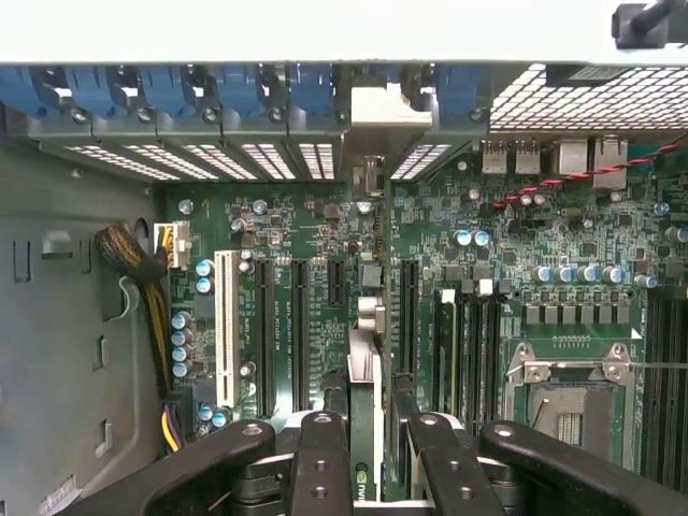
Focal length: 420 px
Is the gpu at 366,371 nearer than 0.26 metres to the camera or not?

yes

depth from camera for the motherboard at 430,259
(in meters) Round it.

0.24

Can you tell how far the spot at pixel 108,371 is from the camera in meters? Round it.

0.19

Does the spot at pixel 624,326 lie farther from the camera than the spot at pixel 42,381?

yes

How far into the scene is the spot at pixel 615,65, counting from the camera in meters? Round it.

0.09

